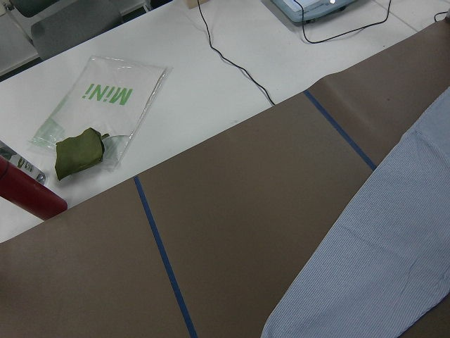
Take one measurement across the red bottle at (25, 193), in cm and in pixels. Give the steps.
Actual span ≈ 6.5 cm
Opposite edges: (17, 205), (35, 179)
Span in the image = sqrt((35 - 17)^2 + (205 - 179)^2) = 32 px
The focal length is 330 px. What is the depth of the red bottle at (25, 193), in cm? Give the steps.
Distance = focal length * actual span / span in the image = 330 * 6.5 / 32 = 67.0 cm
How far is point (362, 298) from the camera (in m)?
0.486
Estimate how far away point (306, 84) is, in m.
0.849
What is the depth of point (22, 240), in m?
0.646
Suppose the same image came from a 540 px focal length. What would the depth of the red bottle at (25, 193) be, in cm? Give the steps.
Distance = focal length * actual span / span in the image = 540 * 6.5 / 32 = 109.7 cm
